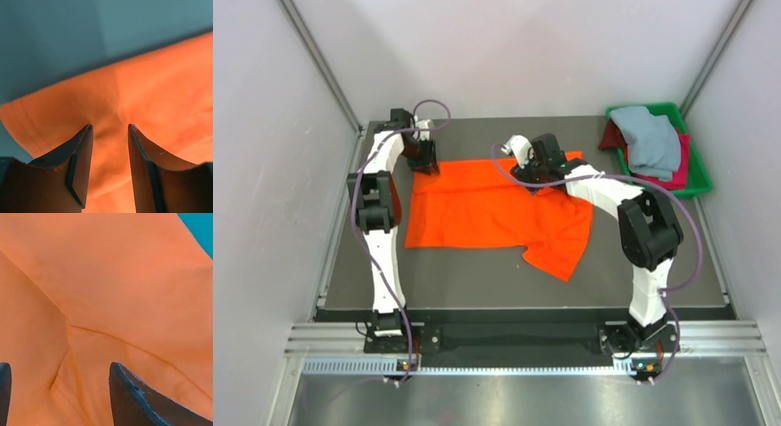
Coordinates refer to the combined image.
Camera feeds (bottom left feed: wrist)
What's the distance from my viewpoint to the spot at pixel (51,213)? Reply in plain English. The spot at pixel (51,213) sits 21.3 centimeters from the camera.
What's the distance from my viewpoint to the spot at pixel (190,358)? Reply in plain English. The spot at pixel (190,358) sits 25.5 centimeters from the camera.
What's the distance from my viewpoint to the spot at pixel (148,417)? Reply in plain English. The spot at pixel (148,417) sits 8.7 centimeters from the camera.
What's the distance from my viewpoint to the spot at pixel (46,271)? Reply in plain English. The spot at pixel (46,271) sits 21.4 centimeters from the camera.
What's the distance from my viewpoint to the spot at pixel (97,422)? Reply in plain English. The spot at pixel (97,422) sits 23.2 centimeters from the camera.
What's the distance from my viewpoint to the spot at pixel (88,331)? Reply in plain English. The spot at pixel (88,331) sits 22.5 centimeters from the camera.
